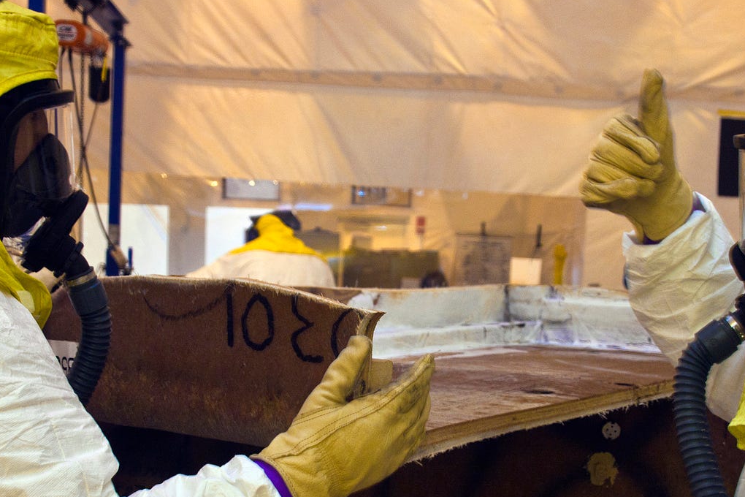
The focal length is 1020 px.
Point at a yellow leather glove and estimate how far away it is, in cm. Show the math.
Location: (350, 432)
Opposite edges: (289, 490), (432, 355)
Size in the image = sqrt((432 - 289)^2 + (490 - 355)^2) = 197 px
Actual size ≈ 21.4 cm
Distance = focal length * actual size / size in the image = 1020 * 21.4 / 197 = 110.8 cm
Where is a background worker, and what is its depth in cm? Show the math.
Location: (272, 256)
Opposite edges: (188, 273), (323, 256)
Size in the image = sqrt((323 - 188)^2 + (273 - 256)^2) = 136 px
Actual size ≈ 46.9 cm
Distance = focal length * actual size / size in the image = 1020 * 46.9 / 136 = 351.8 cm
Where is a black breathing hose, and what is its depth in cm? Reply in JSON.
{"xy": [702, 444], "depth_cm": 123.6}
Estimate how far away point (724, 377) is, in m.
1.426
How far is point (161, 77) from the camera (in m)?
4.168
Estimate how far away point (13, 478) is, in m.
0.924
